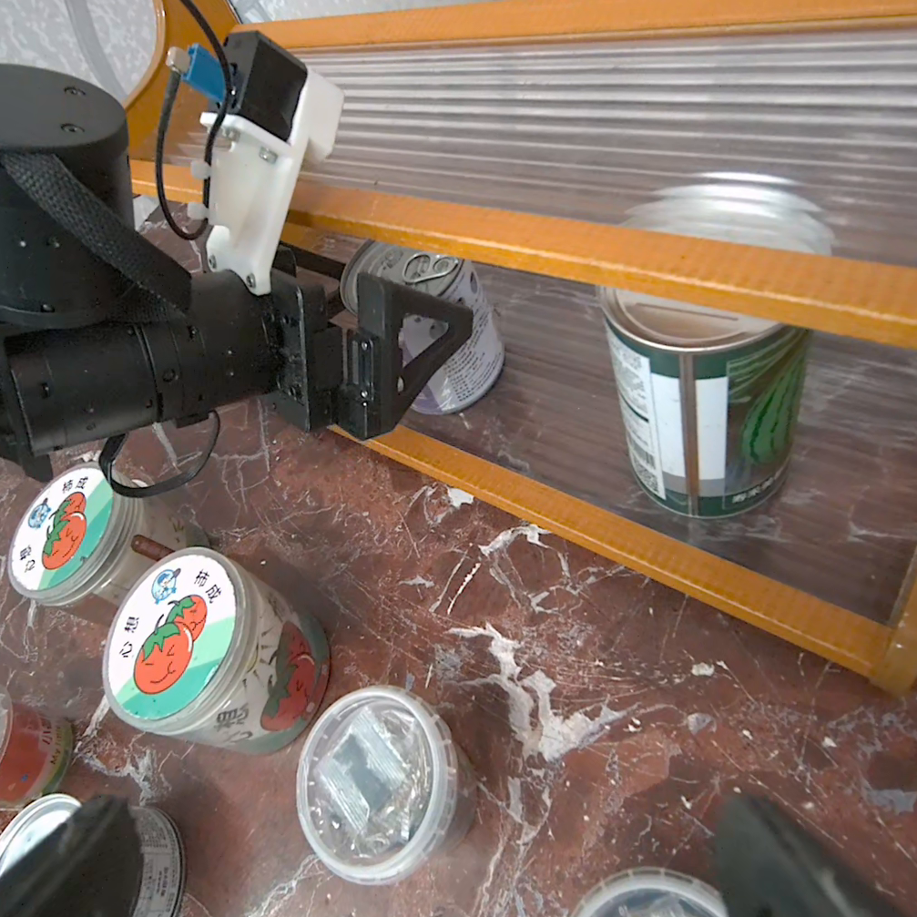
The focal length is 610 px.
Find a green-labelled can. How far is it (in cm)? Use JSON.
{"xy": [708, 369], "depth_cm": 20.9}
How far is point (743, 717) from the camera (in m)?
0.27
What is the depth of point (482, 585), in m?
0.34
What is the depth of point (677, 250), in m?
0.20
